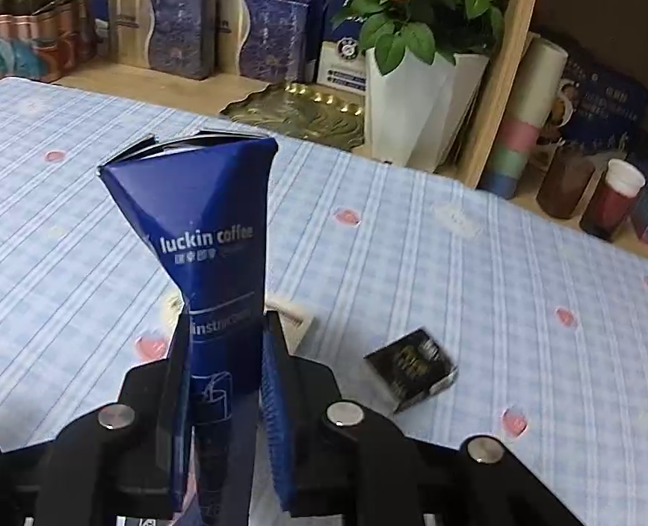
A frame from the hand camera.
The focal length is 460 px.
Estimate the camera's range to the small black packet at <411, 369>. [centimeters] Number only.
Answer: 34.5
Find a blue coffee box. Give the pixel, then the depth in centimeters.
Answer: <208, 276>, 9.0 centimetres
